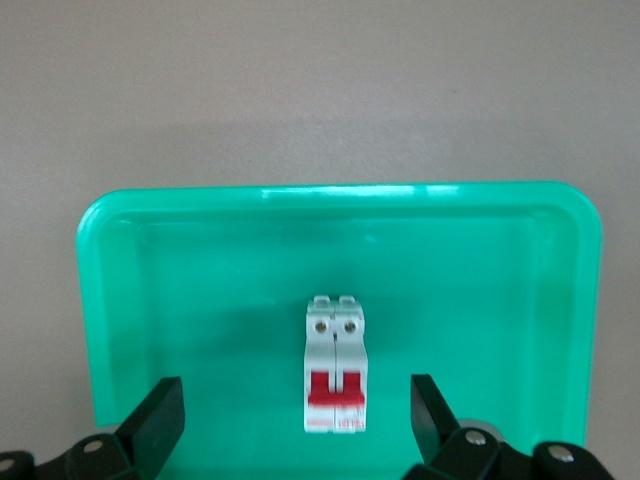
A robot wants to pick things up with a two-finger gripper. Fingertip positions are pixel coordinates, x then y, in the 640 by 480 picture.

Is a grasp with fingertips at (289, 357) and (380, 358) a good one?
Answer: Yes

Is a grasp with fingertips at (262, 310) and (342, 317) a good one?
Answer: No

